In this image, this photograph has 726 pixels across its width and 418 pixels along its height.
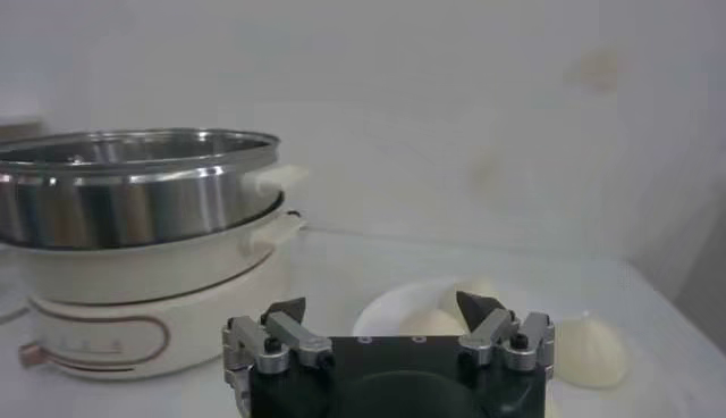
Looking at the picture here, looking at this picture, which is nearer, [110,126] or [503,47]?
[503,47]

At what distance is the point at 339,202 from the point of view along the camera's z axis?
0.753 metres

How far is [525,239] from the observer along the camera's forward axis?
0.695 metres

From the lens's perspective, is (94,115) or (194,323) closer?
(194,323)

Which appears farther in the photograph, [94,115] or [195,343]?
[94,115]

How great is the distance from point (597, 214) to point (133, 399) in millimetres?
714

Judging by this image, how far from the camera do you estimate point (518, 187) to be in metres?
0.666

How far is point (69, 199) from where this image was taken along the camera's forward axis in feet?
0.997

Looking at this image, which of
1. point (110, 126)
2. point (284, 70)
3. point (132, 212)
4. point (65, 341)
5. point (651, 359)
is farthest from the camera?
point (110, 126)

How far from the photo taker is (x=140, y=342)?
0.362 metres

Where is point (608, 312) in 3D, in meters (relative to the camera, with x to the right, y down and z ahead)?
(0.332, 0.136, 0.513)

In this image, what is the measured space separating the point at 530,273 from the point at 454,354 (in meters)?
0.519

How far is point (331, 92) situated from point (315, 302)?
15.29 inches

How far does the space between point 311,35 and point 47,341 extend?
1.893 ft

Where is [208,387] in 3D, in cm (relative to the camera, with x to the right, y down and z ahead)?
(-16.0, 17.6, 37.7)

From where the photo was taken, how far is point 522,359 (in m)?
0.145

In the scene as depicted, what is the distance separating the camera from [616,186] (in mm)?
629

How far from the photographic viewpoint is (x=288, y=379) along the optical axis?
0.140 metres

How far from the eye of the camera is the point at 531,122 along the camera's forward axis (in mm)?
625

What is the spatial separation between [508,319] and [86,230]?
1.096 feet

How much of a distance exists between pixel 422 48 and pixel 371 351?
0.583 metres

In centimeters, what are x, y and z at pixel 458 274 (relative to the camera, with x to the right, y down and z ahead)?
(14.7, 9.7, 60.3)

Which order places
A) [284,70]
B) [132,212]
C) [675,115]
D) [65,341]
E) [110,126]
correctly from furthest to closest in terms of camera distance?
[110,126] → [284,70] → [675,115] → [65,341] → [132,212]
